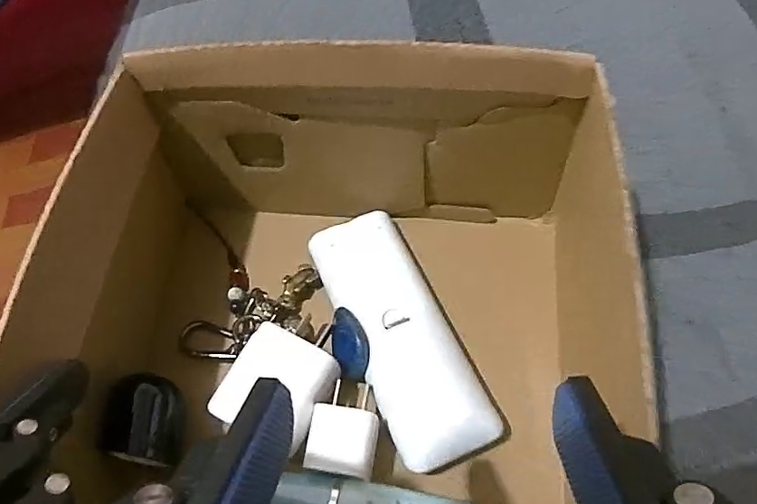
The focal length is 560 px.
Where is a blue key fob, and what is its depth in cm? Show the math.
Pixel: (351, 341)
Endpoints: (344, 308), (354, 383)
Span in pixels = √((354 − 344)² + (383 − 308)²) = 76 px
Real span ≈ 3.5 cm
Distance = focal length × real span ÷ span in pixels = 560 × 3.5 ÷ 76 = 25.8 cm
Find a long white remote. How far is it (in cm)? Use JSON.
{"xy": [428, 368], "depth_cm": 24.3}
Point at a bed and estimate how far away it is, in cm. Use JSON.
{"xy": [753, 25], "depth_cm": 40.3}
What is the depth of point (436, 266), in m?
0.29
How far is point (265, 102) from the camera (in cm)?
24.8
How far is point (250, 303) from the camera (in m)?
0.28
